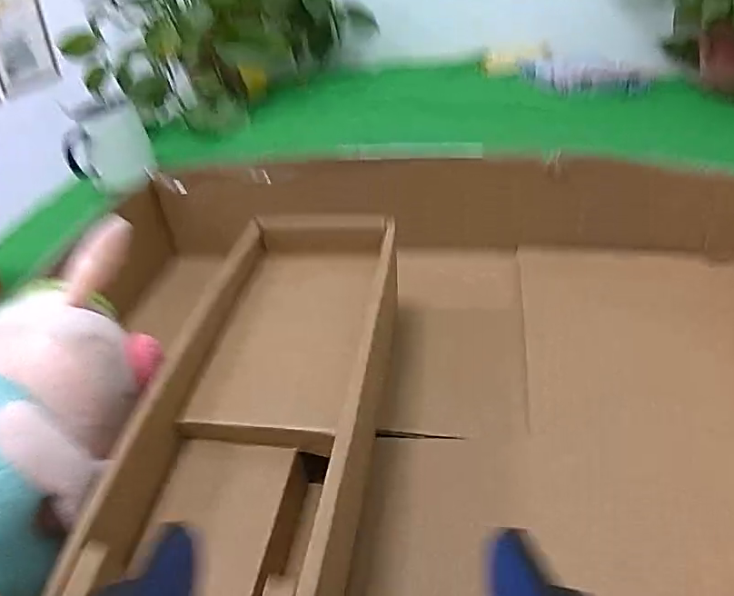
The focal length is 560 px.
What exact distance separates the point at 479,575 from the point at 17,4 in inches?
62.92

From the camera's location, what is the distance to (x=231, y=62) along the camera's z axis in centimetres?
82.8

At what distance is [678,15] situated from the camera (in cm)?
74.6

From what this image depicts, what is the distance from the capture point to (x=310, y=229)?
310 mm

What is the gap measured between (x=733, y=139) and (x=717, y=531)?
630 mm

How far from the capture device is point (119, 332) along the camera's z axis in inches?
8.65

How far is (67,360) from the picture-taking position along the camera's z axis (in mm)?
193

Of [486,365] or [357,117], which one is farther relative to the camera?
[357,117]

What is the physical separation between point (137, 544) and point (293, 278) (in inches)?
6.26

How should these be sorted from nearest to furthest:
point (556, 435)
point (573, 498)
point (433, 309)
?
point (573, 498) → point (556, 435) → point (433, 309)

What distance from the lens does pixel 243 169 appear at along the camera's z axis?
15.59 inches

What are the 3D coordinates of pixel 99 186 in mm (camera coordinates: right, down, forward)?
(-346, -156, 665)

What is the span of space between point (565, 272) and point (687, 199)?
0.11m

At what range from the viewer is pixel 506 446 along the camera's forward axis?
244 millimetres

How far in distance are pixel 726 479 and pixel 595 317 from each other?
0.419ft

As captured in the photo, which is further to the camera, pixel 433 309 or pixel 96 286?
pixel 433 309

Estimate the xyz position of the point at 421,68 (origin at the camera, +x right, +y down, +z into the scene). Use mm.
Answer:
(107, -442, 1003)

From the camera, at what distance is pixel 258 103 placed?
92.7cm

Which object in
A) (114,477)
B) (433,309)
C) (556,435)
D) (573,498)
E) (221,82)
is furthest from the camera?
(221,82)

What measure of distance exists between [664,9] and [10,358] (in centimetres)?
117.2

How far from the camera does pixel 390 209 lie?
0.39m

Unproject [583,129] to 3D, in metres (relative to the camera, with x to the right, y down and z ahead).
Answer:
(0.264, -0.213, 0.628)

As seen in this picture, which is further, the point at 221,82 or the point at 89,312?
the point at 221,82
